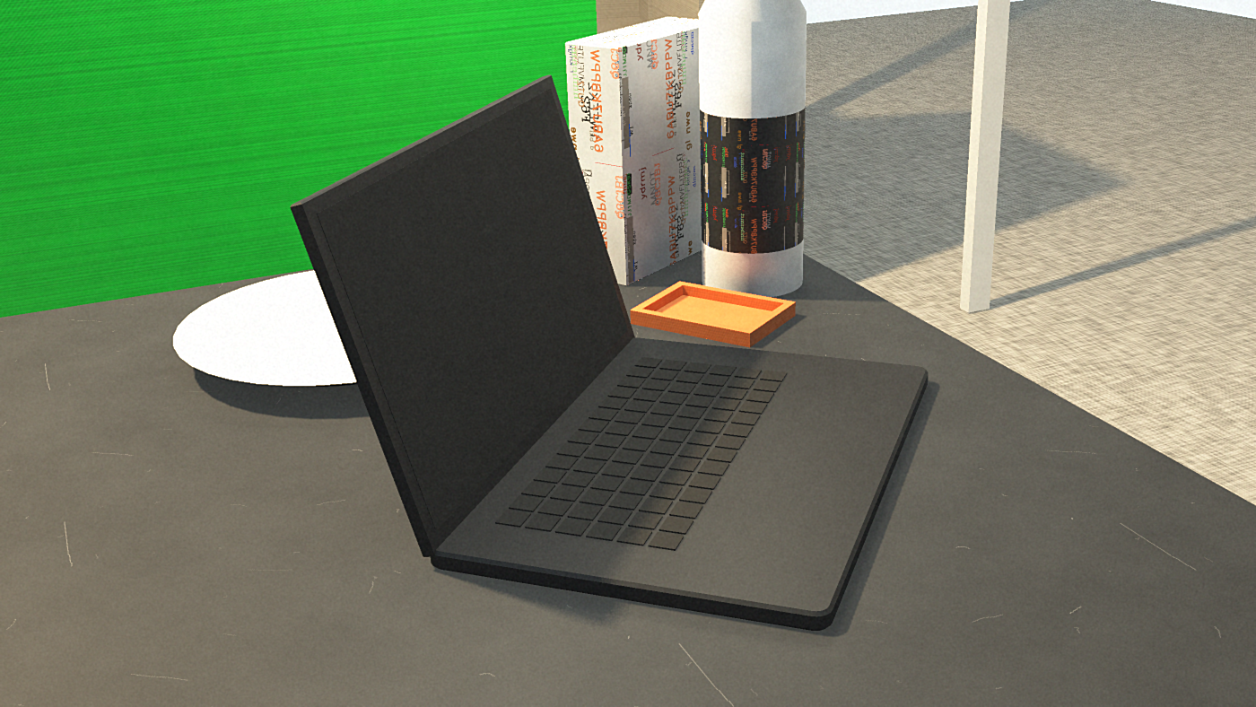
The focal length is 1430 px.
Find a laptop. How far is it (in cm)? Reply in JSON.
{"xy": [580, 403], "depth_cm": 99.3}
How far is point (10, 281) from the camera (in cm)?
155.6
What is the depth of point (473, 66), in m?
1.679
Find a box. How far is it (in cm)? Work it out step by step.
Pixel: (640, 140)
Edge pixels: (631, 26), (636, 280)
Span in the image = sqrt((636 - 631)**2 + (280 - 26)**2) = 254 px
Real span ~ 22.0 cm
Distance = focal length * real span / span in the image = 1430 * 22.0 / 254 = 123.9 cm
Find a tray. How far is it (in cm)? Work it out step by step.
Pixel: (713, 313)
Edge pixels: (644, 301), (779, 325)
Span in the image = sqrt((779 - 644)**2 + (325 - 301)**2) = 137 px
Real span ~ 11.6 cm
Distance = focal length * real span / span in the image = 1430 * 11.6 / 137 = 121.1 cm
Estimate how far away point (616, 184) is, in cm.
122.0
